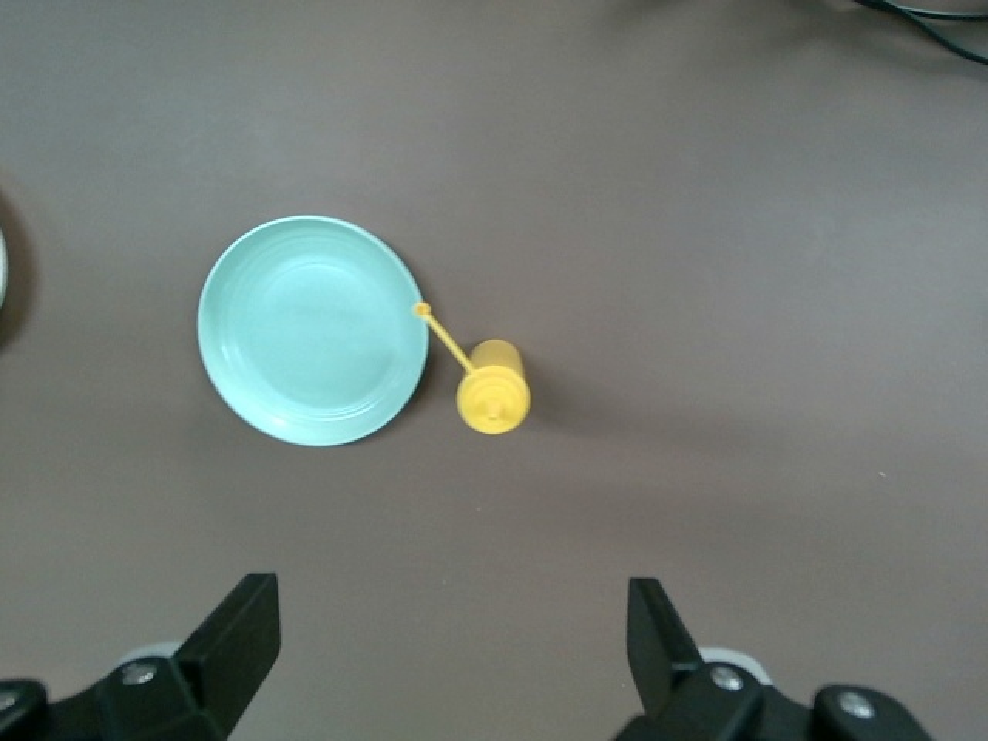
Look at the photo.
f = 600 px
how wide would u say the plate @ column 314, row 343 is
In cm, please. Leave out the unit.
19.7
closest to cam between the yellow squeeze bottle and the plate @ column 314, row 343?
yellow squeeze bottle
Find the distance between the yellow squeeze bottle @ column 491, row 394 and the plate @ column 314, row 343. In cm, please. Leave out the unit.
21.7
